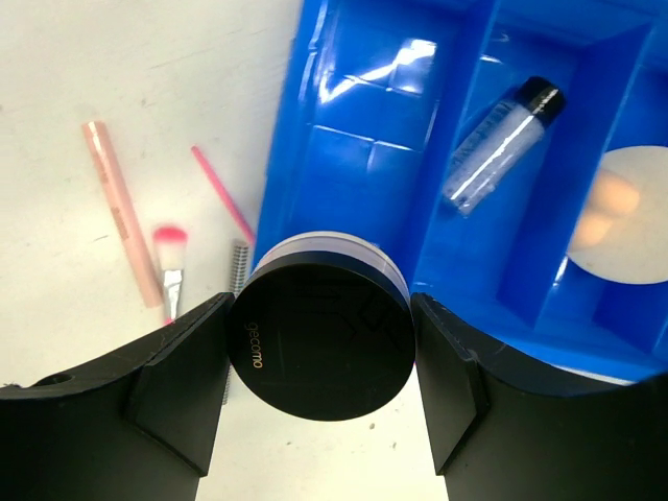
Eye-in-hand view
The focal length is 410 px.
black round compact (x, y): (321, 344)
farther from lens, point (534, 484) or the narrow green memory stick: no narrow green memory stick visible
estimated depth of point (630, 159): 250 mm
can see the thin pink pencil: yes
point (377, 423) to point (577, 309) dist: 180 mm
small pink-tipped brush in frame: yes
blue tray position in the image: (365, 156)
